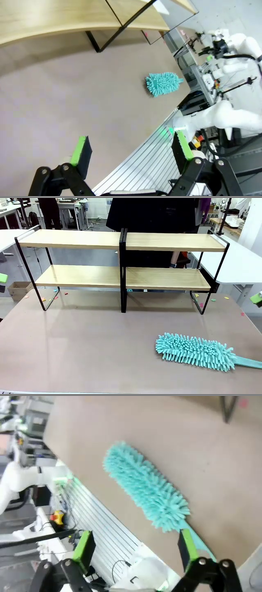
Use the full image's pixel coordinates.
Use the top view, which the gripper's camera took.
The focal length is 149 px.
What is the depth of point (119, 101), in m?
0.56
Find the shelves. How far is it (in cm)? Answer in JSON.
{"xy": [61, 16], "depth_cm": 30.5}
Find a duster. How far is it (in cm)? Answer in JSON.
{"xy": [163, 83], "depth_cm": 72.9}
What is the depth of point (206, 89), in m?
1.73
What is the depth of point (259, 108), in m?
2.35
